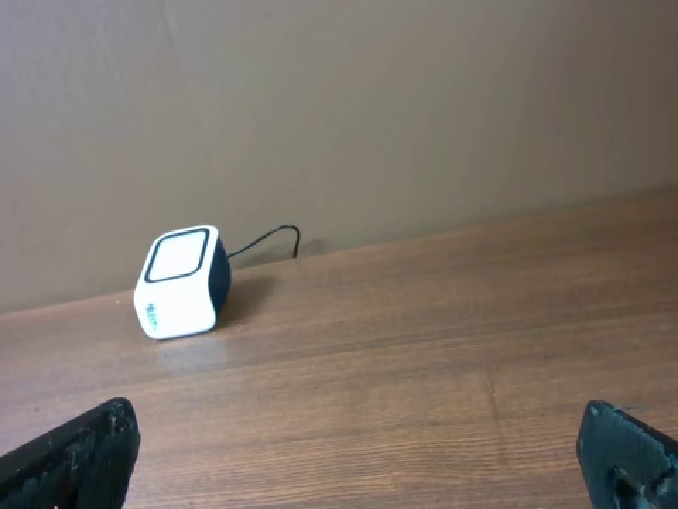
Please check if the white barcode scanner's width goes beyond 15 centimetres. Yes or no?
no
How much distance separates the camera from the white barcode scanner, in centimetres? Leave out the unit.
51.1
